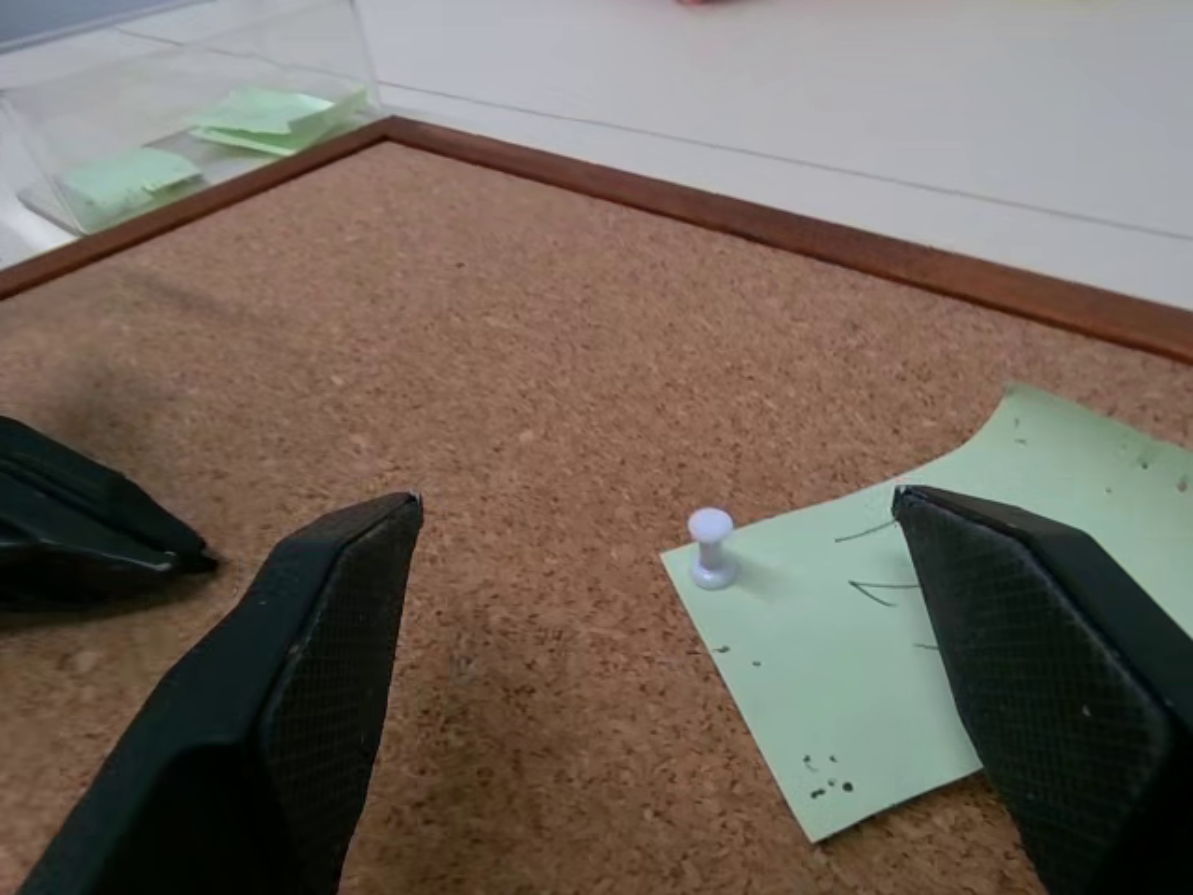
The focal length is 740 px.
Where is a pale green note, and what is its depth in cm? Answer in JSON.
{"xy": [114, 187], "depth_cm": 28.6}
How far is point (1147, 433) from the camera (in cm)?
13.5
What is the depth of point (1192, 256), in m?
0.201
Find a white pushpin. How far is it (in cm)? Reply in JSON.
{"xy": [714, 569], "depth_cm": 11.7}
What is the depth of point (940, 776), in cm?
9.2
